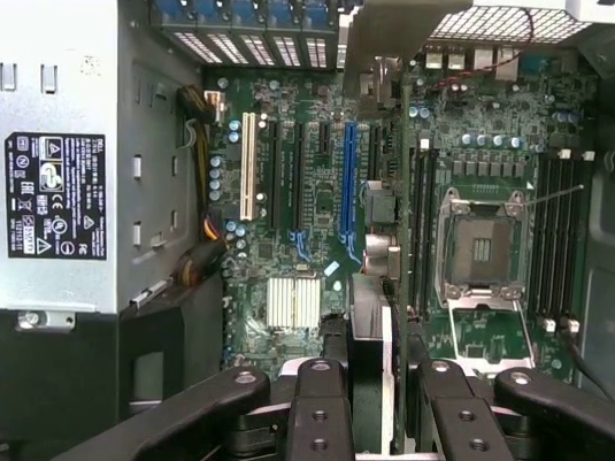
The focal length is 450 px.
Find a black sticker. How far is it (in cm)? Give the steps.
Position in the image: (55, 171)
Endpoints: (56, 133), (56, 258)
Apparent size = 258 - 133 = 125 px
Physical size: about 6.4 cm
Distance = focal length * physical size / apparent size = 450 * 6.4 / 125 = 23.0 cm
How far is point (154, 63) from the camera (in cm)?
27.3
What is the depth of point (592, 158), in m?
0.362
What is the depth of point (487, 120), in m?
0.378
